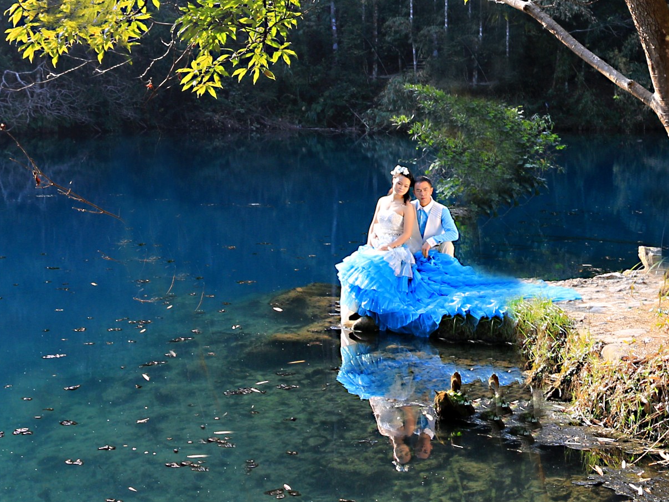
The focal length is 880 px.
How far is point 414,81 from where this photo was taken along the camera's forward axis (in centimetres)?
3014

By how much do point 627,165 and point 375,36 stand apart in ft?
49.0

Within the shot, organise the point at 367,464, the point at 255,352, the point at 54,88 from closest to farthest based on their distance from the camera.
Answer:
1. the point at 367,464
2. the point at 255,352
3. the point at 54,88

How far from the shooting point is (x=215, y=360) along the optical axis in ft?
24.6

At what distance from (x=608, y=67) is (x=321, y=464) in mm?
2939

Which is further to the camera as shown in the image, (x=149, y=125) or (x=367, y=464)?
(x=149, y=125)

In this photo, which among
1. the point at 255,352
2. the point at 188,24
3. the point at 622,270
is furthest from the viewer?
the point at 622,270

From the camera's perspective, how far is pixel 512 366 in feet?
23.6

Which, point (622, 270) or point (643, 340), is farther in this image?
point (622, 270)

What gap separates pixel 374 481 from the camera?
519cm

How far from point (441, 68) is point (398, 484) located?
27.2m

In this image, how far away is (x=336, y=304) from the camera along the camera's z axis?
31.0 feet

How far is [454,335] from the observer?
7.94 meters

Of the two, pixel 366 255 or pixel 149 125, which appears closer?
pixel 366 255

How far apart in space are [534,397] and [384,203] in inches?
100.0

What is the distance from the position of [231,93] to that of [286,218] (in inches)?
852

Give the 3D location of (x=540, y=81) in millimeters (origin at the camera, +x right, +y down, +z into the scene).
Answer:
(7538, -6241, 33447)

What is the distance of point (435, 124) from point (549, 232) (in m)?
2.55

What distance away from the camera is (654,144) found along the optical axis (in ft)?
97.2

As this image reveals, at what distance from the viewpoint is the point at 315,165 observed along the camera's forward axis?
25.0 metres

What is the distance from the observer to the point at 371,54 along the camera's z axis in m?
36.5

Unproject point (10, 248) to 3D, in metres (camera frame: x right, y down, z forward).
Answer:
(-5.04, -0.04, 13.41)

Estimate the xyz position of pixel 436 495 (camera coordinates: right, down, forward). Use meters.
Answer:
(0.58, 1.39, 5.03)
